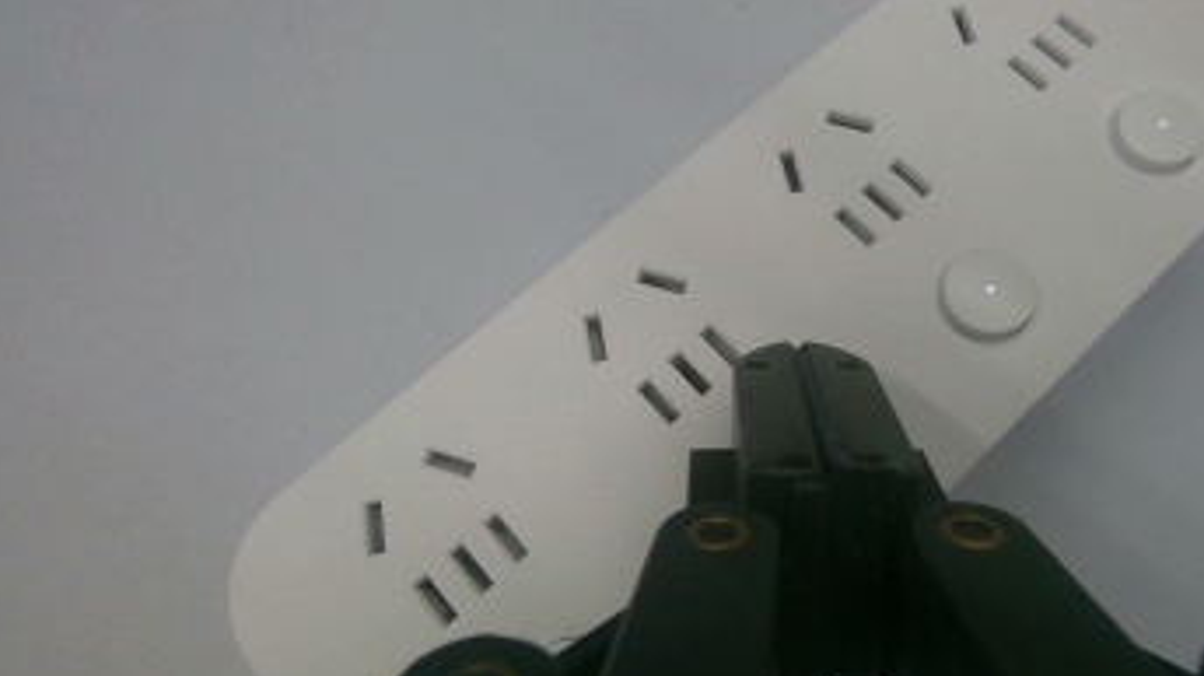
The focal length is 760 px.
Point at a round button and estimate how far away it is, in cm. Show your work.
Location: (988, 292)
Endpoints: (953, 264), (1020, 331)
Size in pixels = √((1020 - 953)² + (331 - 264)²) = 95 px
Actual size ≈ 1.4 cm
Depth = focal length × actual size / size in pixels = 760 × 1.4 / 95 = 11.2 cm
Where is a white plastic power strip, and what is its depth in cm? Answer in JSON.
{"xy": [957, 190], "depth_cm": 12.2}
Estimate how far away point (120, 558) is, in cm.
13.9
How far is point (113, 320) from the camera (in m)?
0.153
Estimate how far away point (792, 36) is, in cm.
16.9
